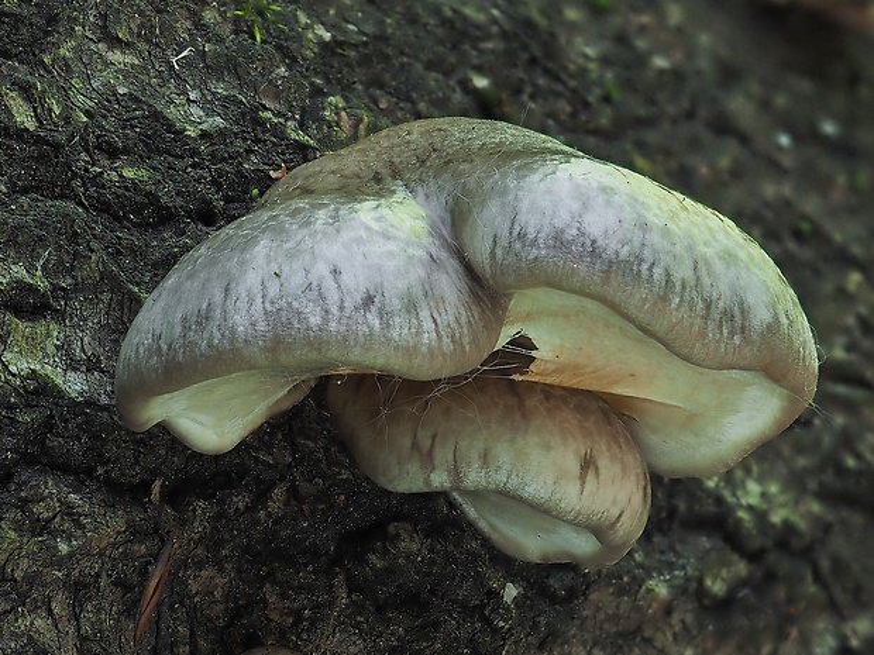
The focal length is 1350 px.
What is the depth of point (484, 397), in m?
0.174
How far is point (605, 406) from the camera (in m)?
0.184
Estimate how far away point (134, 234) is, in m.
0.182
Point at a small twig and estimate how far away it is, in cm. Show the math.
Position in the image: (154, 589)
Edges: (134, 644), (174, 537)
Size in the image = sqrt((174 - 134)**2 + (644 - 537)**2) = 114 px
Actual size ~ 1.5 cm
Distance = focal length * actual size / size in the image = 1350 * 1.5 / 114 = 17.8 cm
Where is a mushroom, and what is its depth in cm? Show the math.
Position in the image: (482, 333)
Edges: (150, 299), (815, 366)
Size in the image = sqrt((815 - 150)**2 + (366 - 299)**2) = 668 px
Actual size ~ 7.6 cm
Distance = focal length * actual size / size in the image = 1350 * 7.6 / 668 = 15.4 cm
